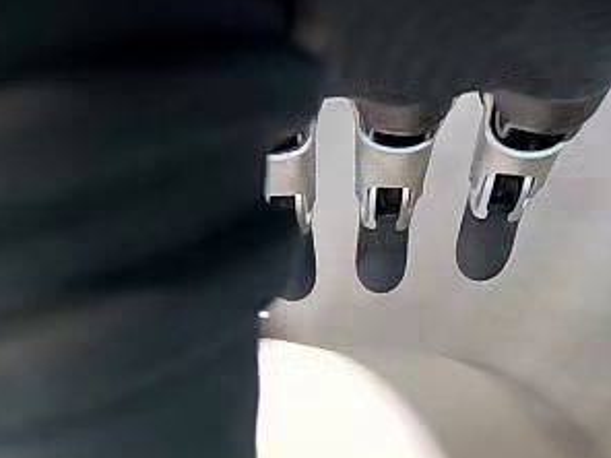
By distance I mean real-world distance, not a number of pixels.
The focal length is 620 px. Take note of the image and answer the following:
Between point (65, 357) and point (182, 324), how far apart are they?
0.011m

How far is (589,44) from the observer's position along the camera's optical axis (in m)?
0.089

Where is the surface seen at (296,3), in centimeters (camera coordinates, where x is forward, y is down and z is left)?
(6.7, -2.2, 0.1)

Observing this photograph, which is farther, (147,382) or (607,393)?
(607,393)

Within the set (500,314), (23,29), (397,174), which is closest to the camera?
(23,29)

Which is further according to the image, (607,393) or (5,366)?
(607,393)

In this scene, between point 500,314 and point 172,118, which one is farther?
point 500,314

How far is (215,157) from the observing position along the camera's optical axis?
0.208 feet

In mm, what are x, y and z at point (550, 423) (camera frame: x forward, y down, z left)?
(702, 230, -291)

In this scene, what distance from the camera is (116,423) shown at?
62mm

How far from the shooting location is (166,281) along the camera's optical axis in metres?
0.062

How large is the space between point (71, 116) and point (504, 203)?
0.429ft

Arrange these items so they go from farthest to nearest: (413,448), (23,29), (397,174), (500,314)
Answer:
(500,314)
(413,448)
(397,174)
(23,29)

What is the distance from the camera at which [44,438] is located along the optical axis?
2.37 inches

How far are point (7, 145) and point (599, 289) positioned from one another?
0.720 metres

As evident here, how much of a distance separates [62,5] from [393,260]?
0.487 feet

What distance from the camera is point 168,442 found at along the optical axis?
0.065m

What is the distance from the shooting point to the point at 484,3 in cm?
7.9

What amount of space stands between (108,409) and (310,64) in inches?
1.66

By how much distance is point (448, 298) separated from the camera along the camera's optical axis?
0.865m

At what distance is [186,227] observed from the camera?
2.51 inches

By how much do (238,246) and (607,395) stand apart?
2.282 ft

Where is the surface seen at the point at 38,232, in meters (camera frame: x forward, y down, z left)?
(0.055, 0.000, 0.023)
